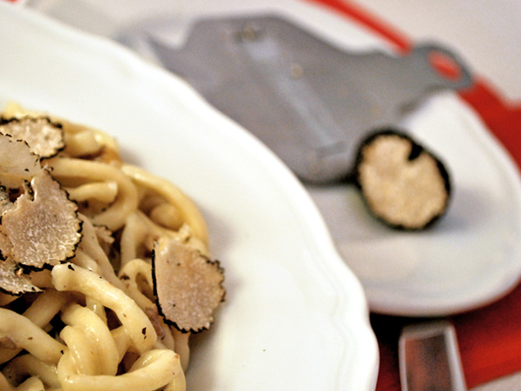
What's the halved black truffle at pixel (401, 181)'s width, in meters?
0.035
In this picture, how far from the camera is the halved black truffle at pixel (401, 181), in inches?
13.8
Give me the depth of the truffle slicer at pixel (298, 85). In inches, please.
15.3
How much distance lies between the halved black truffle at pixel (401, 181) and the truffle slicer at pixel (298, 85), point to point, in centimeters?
7.0
